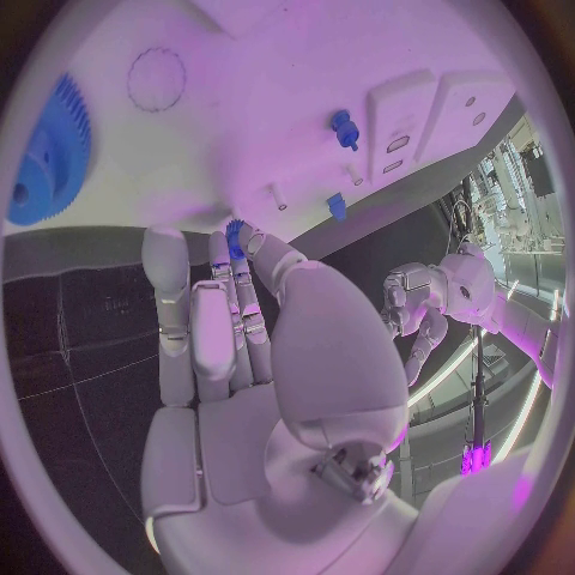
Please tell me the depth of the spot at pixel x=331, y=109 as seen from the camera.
71 mm.
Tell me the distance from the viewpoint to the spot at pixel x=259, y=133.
75 mm.
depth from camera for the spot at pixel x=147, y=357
480 mm.
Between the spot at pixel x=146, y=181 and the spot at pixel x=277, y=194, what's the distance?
96 mm.
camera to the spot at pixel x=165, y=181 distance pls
73 mm.
